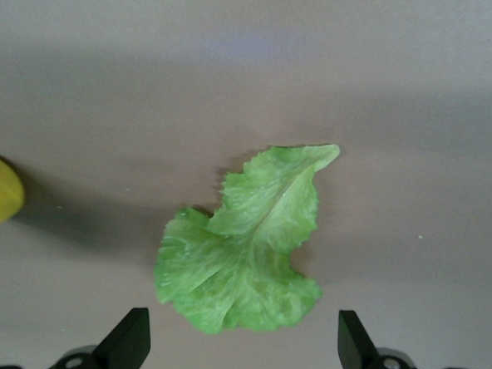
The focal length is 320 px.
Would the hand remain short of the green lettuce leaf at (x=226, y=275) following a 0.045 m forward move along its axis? Yep.
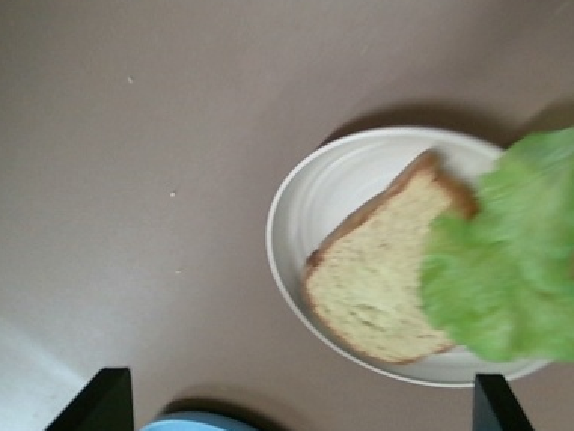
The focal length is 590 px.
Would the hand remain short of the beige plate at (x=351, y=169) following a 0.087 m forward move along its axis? Yep.
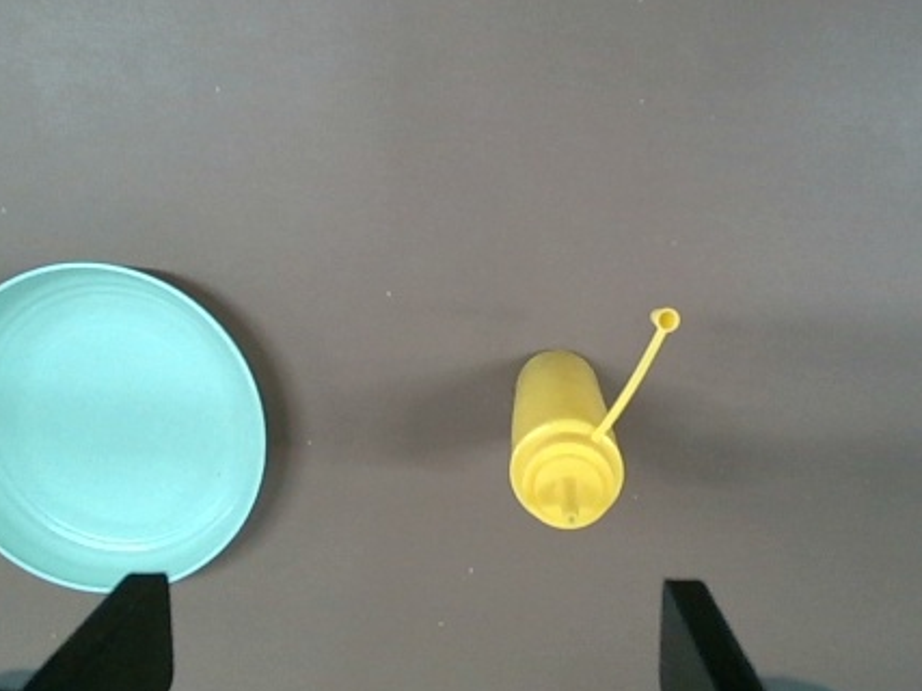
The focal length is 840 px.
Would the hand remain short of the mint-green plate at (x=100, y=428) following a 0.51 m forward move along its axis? Nope.
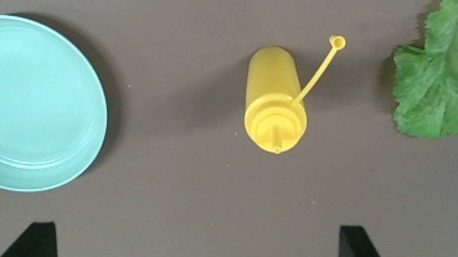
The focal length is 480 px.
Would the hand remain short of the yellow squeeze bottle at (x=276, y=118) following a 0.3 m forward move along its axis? Nope.
